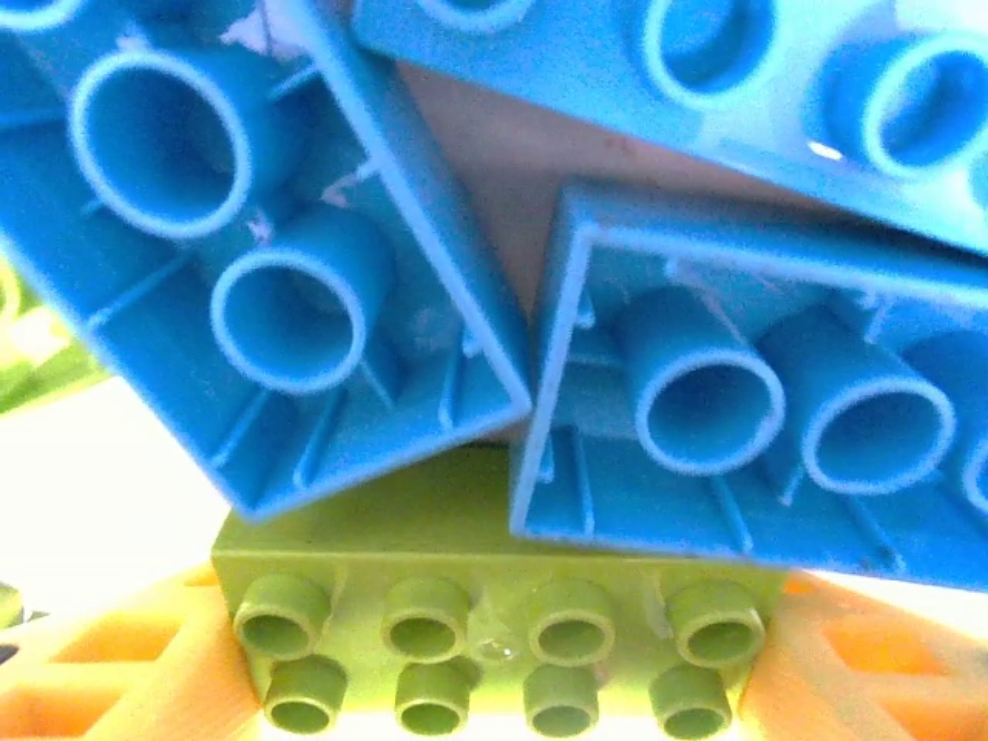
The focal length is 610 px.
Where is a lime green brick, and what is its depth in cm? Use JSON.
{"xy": [429, 616], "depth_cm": 6.6}
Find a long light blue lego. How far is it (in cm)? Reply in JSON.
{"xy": [232, 199], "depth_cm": 4.7}
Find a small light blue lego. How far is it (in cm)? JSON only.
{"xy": [849, 104], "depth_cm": 4.3}
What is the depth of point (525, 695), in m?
0.076
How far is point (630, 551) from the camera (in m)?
0.067
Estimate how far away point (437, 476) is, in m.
0.077
